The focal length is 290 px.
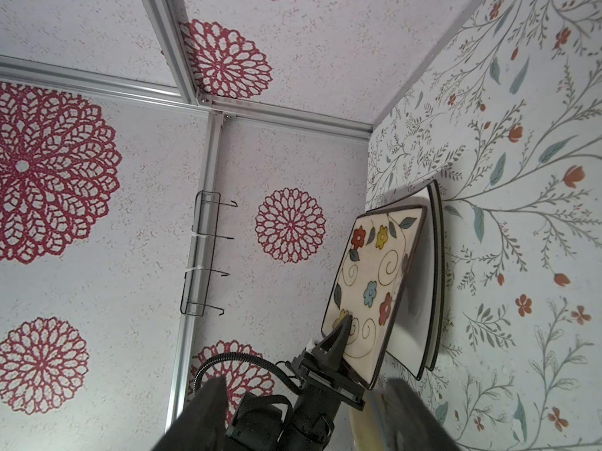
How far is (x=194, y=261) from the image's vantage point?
628 millimetres

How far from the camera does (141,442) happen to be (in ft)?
1.911

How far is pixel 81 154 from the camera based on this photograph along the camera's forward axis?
64.1 centimetres

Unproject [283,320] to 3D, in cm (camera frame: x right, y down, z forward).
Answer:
(-3.8, 20.4, 66.2)

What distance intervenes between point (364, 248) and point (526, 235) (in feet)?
0.798

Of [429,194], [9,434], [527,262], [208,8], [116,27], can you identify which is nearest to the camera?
[527,262]

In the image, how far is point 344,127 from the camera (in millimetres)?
720

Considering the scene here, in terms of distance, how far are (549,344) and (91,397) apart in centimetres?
74.6

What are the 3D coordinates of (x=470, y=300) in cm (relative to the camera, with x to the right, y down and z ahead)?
(18.4, 7.6, 31.0)

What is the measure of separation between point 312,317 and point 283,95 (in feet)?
1.565

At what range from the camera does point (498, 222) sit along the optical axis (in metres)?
0.285

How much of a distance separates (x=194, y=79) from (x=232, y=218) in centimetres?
28.3

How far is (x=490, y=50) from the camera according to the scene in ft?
1.057

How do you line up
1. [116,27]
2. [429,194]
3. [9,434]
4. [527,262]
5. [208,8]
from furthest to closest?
1. [9,434]
2. [116,27]
3. [208,8]
4. [429,194]
5. [527,262]

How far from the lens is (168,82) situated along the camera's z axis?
649mm

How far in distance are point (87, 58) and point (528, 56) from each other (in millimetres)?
742

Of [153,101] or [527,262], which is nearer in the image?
[527,262]

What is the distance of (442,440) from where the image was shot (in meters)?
0.066

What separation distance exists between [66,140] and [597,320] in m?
0.869

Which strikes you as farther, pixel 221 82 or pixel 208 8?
pixel 221 82

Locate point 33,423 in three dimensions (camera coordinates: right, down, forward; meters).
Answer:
(-0.513, 0.357, 0.562)

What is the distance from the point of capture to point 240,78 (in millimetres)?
608

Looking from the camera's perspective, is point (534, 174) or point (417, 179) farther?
point (417, 179)
